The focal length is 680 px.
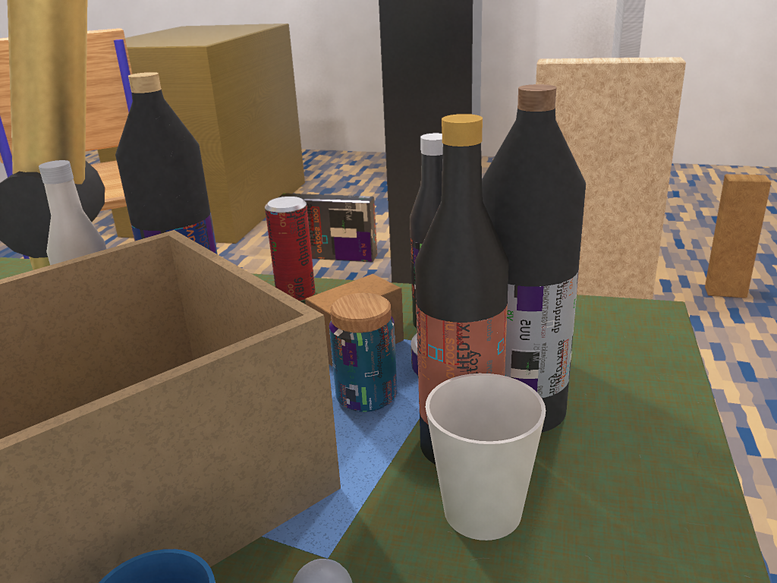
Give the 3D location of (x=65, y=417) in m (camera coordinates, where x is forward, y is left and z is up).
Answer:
(0.413, 0.195, -0.076)

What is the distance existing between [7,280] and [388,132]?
1.503 meters

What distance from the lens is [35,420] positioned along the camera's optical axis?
2.141 feet

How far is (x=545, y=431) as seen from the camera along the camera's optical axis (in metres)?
0.649

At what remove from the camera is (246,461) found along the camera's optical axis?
51.2cm

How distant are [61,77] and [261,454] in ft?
1.693

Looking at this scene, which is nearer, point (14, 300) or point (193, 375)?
point (193, 375)

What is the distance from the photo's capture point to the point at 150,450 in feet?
1.488

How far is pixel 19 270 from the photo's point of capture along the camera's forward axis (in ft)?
3.464

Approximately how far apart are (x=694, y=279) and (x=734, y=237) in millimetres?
242

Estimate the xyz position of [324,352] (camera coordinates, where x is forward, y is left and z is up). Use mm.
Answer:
(529, 50, -47)

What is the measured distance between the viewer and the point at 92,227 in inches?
29.44

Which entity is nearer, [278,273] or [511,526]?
[511,526]

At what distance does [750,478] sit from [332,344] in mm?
1164

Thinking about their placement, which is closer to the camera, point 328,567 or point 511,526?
point 328,567

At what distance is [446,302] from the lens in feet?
1.753

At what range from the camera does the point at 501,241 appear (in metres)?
0.573

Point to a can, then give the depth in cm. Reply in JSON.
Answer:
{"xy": [290, 247], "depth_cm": 87.4}
